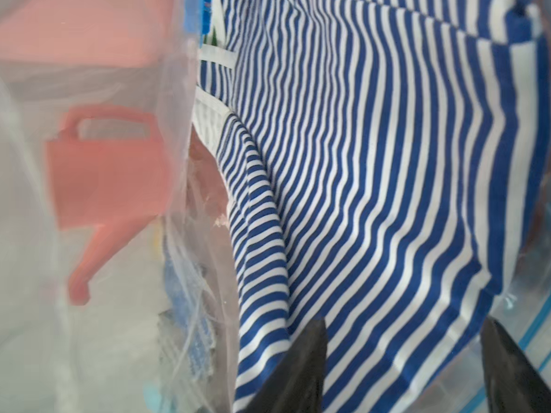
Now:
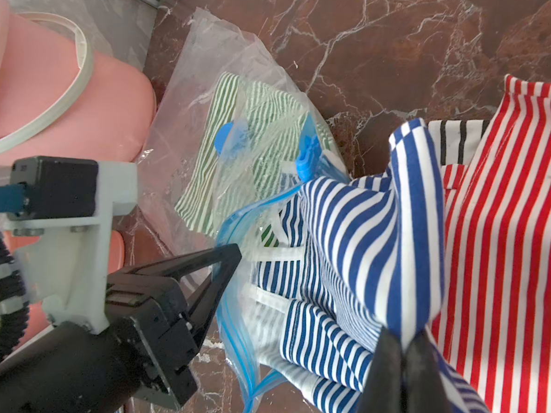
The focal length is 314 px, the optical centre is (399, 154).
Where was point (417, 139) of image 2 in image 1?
moved
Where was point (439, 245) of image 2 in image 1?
moved
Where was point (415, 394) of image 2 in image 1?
on the gripper
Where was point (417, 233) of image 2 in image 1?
moved
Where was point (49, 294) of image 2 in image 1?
out of view
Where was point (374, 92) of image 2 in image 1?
out of view
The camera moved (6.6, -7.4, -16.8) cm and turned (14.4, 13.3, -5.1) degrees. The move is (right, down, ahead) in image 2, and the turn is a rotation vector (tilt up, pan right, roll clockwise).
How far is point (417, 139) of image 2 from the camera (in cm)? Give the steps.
In image 1: it moved, so can't triangulate
Depth ≈ 9.4 cm
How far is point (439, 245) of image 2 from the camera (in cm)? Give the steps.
In image 1: it moved, so can't triangulate
Depth ≈ 9.3 cm
